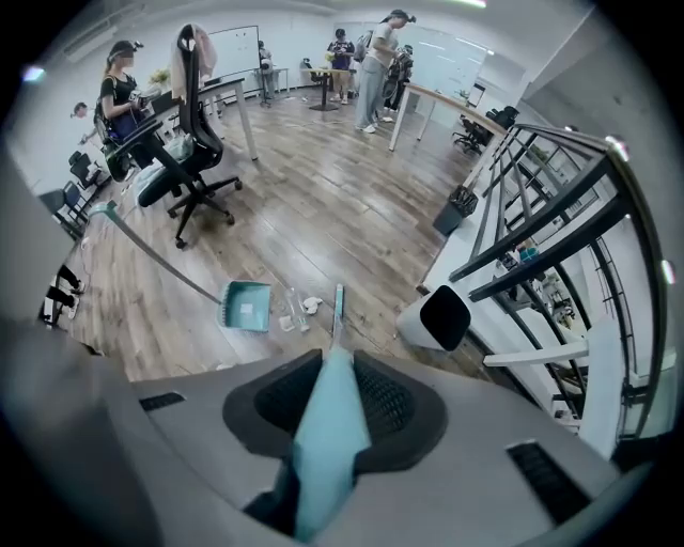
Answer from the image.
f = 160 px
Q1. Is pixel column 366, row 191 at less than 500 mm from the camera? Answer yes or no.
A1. No

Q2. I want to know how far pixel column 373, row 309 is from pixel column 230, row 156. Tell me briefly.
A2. Roughly 2051 mm.

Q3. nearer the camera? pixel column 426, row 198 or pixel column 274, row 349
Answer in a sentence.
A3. Pixel column 274, row 349 is nearer the lens.

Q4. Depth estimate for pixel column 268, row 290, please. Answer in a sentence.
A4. The camera is 795 mm from pixel column 268, row 290.

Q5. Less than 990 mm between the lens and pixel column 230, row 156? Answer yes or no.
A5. No

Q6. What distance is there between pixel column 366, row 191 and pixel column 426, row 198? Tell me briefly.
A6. Somewhere around 558 mm.

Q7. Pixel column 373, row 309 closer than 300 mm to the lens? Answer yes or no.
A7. No

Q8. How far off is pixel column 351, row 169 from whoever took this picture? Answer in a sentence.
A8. The camera is 1294 mm from pixel column 351, row 169.

